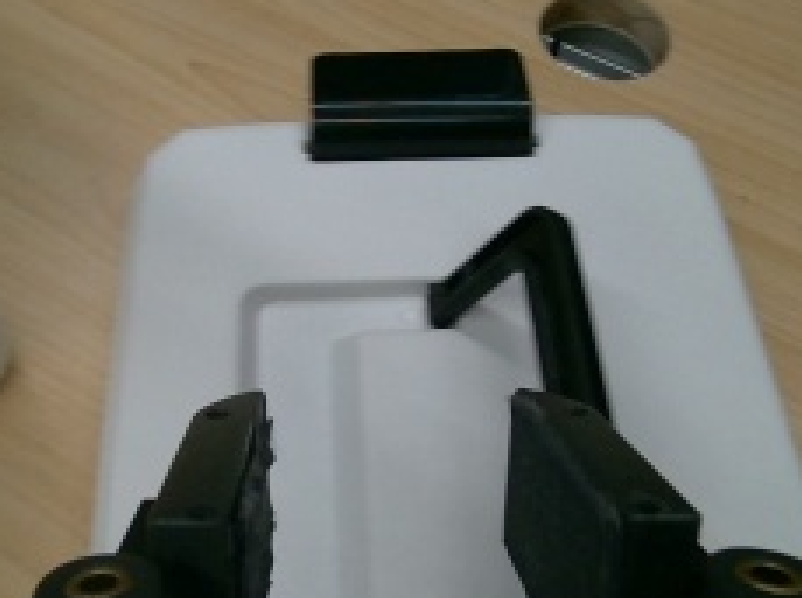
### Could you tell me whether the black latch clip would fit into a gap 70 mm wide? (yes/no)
Yes.

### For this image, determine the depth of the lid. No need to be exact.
~209 mm.

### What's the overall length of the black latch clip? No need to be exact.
~63 mm.

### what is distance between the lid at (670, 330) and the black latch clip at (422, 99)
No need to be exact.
~96 mm.

